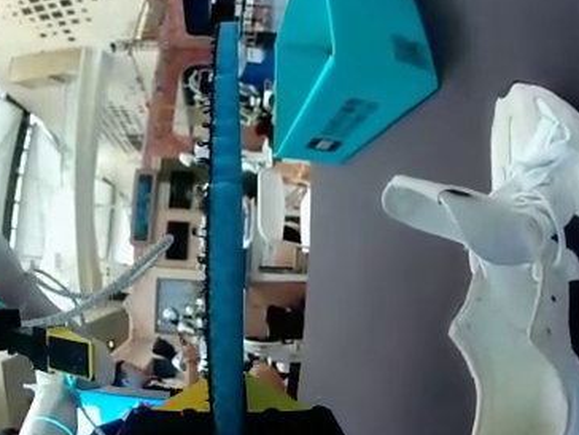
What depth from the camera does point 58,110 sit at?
6160 mm

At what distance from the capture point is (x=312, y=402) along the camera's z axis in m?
0.729

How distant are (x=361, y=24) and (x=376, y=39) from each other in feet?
0.079

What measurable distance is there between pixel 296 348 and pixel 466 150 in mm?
1885

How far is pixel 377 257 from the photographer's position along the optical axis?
51.9 cm

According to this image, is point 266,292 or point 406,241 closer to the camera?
point 406,241

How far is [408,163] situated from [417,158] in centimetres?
2.4

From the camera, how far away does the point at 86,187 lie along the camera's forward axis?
6295mm

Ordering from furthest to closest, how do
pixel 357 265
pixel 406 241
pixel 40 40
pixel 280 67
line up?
1. pixel 40 40
2. pixel 280 67
3. pixel 357 265
4. pixel 406 241

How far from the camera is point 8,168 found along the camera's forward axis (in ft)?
19.015

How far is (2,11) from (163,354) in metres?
7.325

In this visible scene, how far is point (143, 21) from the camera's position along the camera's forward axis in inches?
210.81

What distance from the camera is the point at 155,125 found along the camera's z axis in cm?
637.4

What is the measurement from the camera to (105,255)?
22.816ft

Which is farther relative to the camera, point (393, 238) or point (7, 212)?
point (7, 212)

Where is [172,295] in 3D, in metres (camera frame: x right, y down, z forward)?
(-2.503, 1.673, 6.768)

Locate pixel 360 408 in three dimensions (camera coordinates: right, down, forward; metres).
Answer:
(0.131, 0.313, 0.490)

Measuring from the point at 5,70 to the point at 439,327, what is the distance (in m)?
8.946

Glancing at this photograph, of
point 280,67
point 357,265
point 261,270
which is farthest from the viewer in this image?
point 261,270

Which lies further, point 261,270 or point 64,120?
point 64,120

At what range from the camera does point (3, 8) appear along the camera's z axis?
12.808 feet

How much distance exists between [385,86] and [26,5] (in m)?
7.654

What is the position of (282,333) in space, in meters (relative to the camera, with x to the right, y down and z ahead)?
(-0.036, 0.804, 2.238)
